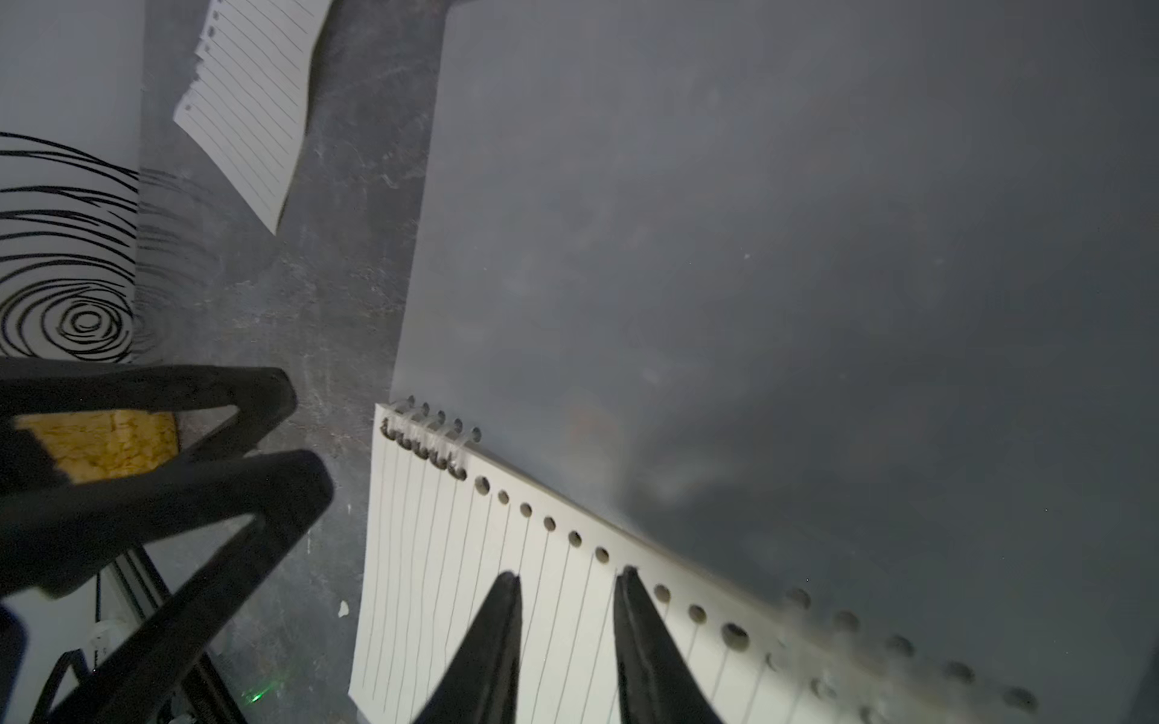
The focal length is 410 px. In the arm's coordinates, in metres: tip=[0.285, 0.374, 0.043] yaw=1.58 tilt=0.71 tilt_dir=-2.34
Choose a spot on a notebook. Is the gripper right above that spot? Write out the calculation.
Notebook: pixel (460, 521)
Where the gripper would land: (623, 542)
Offset right in the picture ~ -0.068 m
Offset up in the picture ~ -0.007 m, ignoring height (the point only appears above the landing spot because of the viewpoint)
Picture right, in the arm's axes = (cos(yaw), sin(yaw)) = (cos(1.58), sin(1.58)) = (-0.009, 1.000)
Picture up, in the arm's axes = (-sin(yaw), cos(yaw)) = (-1.000, -0.009)
Move = offset right * picture right + offset up * picture up = -0.068 * (-0.009, 1.000) + (-0.007) * (-1.000, -0.009) = (0.008, -0.068) m
Target = tip + move = (0.285, 0.374) + (0.008, -0.068) = (0.293, 0.306) m
Length of the move = sqrt(0.008**2 + (-0.068)**2) = 0.068 m
Lined up (within 0.02 m)? 0.068 >= 0.02, so no
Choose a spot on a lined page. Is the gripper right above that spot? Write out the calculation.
Lined page: pixel (243, 104)
Where the gripper would land: (623, 542)
Offset right in the picture ~ -0.246 m
Offset up in the picture ~ 0.195 m
Picture right, in the arm's axes = (cos(yaw), sin(yaw)) = (cos(1.58), sin(1.58)) = (-0.009, 1.000)
Picture up, in the arm's axes = (-sin(yaw), cos(yaw)) = (-1.000, -0.009)
Move = offset right * picture right + offset up * picture up = -0.246 * (-0.009, 1.000) + 0.195 * (-1.000, -0.009) = (-0.193, -0.248) m
Target = tip + move = (0.285, 0.374) + (-0.193, -0.248) = (0.092, 0.126) m
Length of the move = sqrt((-0.193)**2 + (-0.248)**2) = 0.314 m
Lined up (within 0.02 m)? 0.314 >= 0.02, so no
